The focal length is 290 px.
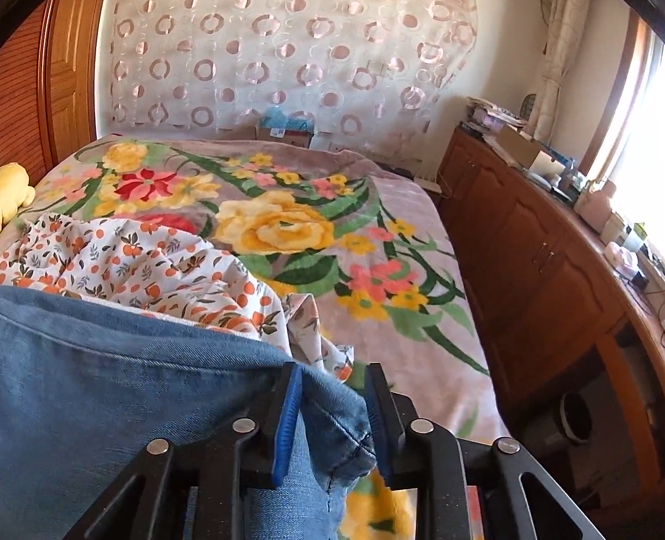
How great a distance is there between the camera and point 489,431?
0.40m

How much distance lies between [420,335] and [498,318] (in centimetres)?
75.4

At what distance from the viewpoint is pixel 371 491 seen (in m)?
0.30

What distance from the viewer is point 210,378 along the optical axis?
122mm

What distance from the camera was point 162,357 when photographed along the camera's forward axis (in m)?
0.12

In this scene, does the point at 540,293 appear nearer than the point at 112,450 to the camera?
No

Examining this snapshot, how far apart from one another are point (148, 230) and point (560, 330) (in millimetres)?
1203

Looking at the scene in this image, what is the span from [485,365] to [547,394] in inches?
24.29

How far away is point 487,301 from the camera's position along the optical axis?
1173 mm

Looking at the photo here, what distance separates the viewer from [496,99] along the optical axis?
1389 mm

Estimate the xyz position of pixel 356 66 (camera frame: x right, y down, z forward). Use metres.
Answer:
(0.131, -1.156, 1.349)

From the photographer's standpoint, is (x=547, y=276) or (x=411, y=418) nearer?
(x=411, y=418)

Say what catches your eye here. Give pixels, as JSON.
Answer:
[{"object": "window", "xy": [663, 166]}]

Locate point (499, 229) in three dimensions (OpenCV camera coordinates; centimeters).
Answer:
(74.7, -19.9, 115.3)

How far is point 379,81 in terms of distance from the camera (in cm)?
139.1

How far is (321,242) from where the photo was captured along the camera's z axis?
67.6 cm

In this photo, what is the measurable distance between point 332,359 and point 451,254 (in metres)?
0.54

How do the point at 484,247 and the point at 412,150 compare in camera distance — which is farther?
the point at 412,150
